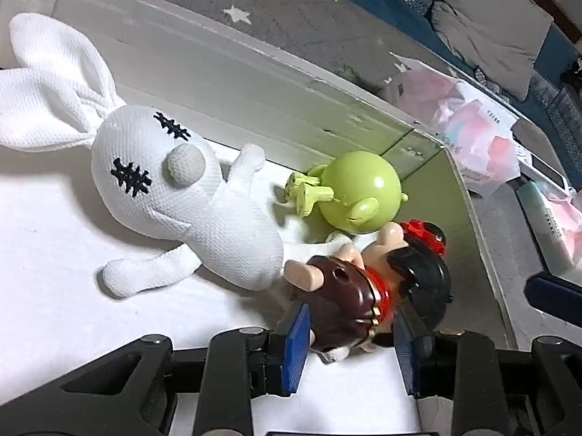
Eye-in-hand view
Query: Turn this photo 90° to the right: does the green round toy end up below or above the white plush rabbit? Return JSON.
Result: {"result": "below"}
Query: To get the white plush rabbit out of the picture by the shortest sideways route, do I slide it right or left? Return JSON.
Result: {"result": "left"}
